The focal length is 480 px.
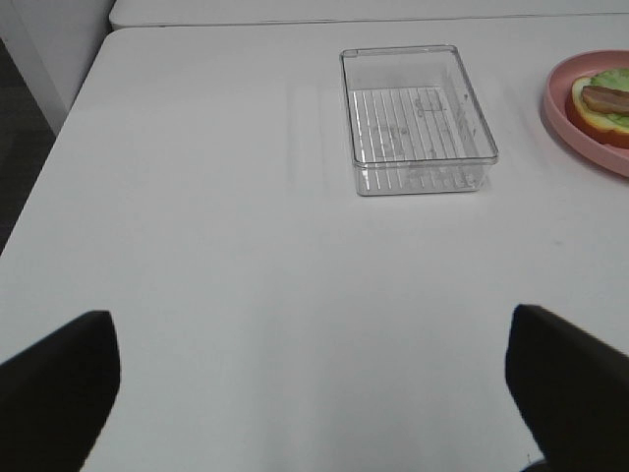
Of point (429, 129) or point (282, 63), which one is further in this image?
point (282, 63)

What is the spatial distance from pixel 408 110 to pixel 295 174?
0.16 m

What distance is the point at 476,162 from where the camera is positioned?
0.44 metres

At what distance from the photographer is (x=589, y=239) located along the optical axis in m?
0.44

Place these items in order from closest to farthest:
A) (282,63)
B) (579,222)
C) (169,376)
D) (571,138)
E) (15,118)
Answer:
(169,376) < (579,222) < (571,138) < (282,63) < (15,118)

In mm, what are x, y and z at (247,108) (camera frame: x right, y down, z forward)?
(-77, -125, 571)

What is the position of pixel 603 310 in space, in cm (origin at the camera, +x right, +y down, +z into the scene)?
(23.5, 7.7, 39.5)

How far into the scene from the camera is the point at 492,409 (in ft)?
1.14

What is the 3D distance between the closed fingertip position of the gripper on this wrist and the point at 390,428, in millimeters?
253

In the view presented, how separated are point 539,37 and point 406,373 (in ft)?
1.69

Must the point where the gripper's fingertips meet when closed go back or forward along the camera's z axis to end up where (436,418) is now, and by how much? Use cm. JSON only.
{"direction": "forward", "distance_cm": 22.2}

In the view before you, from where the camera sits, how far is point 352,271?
0.42m

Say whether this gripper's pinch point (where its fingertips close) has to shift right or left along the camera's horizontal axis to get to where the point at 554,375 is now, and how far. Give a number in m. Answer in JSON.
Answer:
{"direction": "right", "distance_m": 0.050}

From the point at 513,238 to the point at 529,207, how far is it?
4.4cm

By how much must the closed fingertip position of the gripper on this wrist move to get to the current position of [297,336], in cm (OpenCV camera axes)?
(-1.2, 6.5, 26.3)

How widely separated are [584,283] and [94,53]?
0.63 meters

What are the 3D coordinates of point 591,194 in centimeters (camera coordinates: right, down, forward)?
(27.1, -2.0, 47.7)

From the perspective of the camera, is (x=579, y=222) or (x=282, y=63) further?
(x=282, y=63)

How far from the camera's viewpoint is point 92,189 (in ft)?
1.61

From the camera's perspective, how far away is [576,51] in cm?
63.3

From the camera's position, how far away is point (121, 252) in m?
0.44

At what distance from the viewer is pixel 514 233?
0.45 m

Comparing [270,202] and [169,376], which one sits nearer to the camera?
[169,376]

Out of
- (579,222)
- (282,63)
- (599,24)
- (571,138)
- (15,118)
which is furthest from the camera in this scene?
(15,118)

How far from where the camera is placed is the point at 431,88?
1.928 feet

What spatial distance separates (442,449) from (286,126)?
0.36 metres

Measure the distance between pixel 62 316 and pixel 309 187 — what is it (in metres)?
0.25
